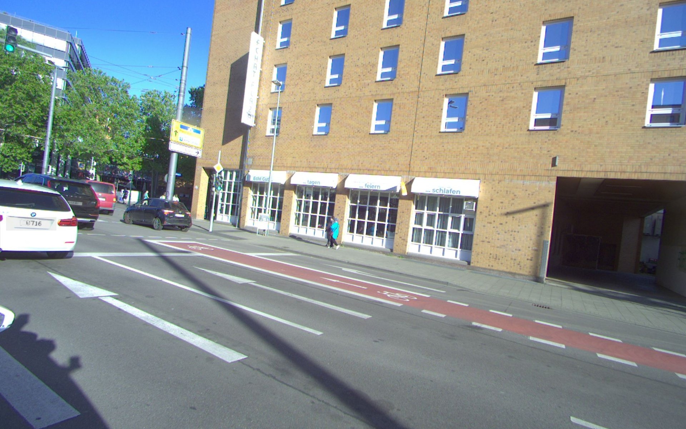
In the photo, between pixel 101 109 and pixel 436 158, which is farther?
pixel 101 109

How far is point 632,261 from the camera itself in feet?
86.5

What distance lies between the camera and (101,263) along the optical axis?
7.53 meters

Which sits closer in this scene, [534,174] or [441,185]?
[534,174]

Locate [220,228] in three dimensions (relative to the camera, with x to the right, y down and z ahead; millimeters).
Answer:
(-7764, 289, 21996)

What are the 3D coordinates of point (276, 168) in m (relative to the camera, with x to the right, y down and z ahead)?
(-4.32, -3.37, 22.48)

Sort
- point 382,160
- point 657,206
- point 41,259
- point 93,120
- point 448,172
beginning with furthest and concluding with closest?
point 93,120, point 657,206, point 382,160, point 448,172, point 41,259

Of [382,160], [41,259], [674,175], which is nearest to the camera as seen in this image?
[41,259]

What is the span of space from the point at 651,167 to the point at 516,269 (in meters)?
5.90

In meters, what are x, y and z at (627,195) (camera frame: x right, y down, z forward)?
(13.92, -1.38, 17.35)

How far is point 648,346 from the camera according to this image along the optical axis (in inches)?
275

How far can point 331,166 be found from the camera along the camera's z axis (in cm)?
2031

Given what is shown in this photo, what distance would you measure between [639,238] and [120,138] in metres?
69.1

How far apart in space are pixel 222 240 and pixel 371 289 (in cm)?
1014

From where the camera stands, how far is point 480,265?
52.2 ft

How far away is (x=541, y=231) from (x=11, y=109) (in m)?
62.4

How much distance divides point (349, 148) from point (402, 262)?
24.2 feet

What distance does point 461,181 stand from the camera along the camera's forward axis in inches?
648

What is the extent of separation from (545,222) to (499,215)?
5.88ft

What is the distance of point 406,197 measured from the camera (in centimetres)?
1790

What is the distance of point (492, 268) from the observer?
616 inches

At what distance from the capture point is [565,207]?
24138 mm

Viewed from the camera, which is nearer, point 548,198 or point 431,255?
point 548,198
